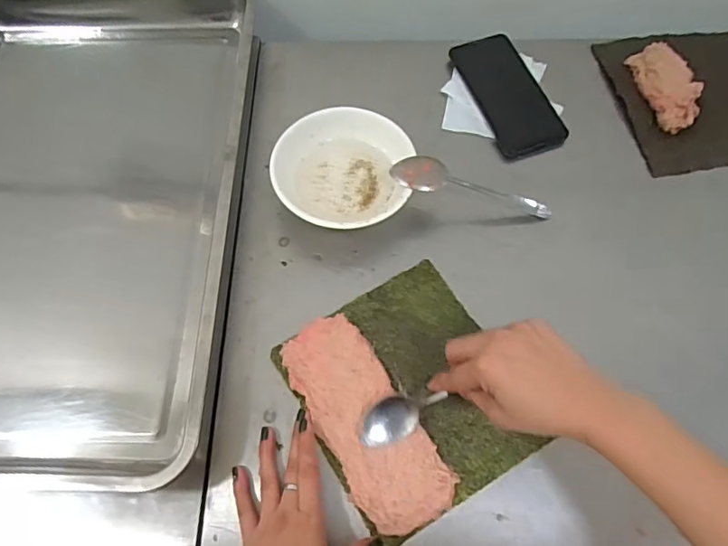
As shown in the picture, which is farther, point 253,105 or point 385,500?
point 253,105

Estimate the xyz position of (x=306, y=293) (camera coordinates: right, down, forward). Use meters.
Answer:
(-0.058, 0.020, 0.517)

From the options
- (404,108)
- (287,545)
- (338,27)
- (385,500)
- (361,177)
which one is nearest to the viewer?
(287,545)

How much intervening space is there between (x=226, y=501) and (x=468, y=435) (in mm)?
213

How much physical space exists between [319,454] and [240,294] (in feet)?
0.56

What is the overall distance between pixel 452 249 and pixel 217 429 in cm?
28.7

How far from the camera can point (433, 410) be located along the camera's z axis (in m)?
0.47

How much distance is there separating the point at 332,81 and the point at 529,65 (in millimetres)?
238

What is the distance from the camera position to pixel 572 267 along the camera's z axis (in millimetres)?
521

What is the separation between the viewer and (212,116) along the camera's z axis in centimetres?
61.0

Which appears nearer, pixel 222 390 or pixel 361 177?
pixel 222 390

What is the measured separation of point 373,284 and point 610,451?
0.26 metres

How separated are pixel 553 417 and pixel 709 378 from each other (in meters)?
0.21

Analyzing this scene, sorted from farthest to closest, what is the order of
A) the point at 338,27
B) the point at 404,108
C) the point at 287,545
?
the point at 338,27 > the point at 404,108 > the point at 287,545

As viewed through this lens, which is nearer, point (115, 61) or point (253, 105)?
point (253, 105)

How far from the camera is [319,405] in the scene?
18.25 inches

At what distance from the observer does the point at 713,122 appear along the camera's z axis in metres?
0.60

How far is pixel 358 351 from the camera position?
0.48m

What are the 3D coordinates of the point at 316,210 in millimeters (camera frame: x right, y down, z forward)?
(-49, -65, 545)

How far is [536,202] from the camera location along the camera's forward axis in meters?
0.56

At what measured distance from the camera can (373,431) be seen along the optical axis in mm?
422

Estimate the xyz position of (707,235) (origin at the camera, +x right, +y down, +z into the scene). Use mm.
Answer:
(342, -37, 538)

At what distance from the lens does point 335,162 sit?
56.8 centimetres
